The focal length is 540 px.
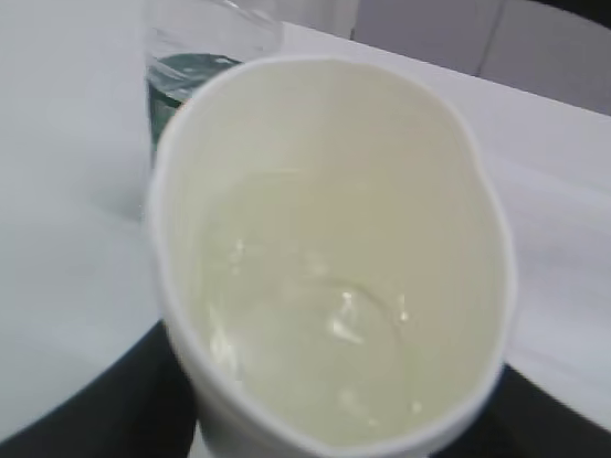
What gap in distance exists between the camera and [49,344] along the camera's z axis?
0.232 meters

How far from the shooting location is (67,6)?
484 mm

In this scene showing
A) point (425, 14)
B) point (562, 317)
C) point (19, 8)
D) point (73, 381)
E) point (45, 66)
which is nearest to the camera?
point (73, 381)

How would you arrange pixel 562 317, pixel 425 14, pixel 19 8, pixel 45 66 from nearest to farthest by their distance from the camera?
pixel 562 317, pixel 45 66, pixel 19 8, pixel 425 14

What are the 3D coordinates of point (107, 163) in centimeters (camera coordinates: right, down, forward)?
(-12.0, -4.0, 32.8)

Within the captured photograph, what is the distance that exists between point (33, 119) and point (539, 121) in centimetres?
39.1

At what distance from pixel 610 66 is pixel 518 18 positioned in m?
0.299

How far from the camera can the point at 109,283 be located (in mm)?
262

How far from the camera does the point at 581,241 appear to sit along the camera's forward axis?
348 millimetres

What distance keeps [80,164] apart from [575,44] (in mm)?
1539

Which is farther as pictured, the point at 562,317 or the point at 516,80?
the point at 516,80

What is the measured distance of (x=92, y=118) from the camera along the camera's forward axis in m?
0.360

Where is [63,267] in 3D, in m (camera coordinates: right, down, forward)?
(-0.117, 0.019, 0.263)

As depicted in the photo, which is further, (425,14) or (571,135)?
(425,14)

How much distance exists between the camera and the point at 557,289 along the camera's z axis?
0.310 metres

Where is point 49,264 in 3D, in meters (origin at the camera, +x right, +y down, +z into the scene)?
(-0.124, 0.017, 0.263)

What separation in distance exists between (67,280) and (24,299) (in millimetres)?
20

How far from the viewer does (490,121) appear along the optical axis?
1.480 feet

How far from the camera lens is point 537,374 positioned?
0.263 meters

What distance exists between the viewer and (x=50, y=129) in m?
0.343

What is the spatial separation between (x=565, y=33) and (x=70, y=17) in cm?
141.0

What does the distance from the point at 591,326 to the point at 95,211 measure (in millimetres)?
272
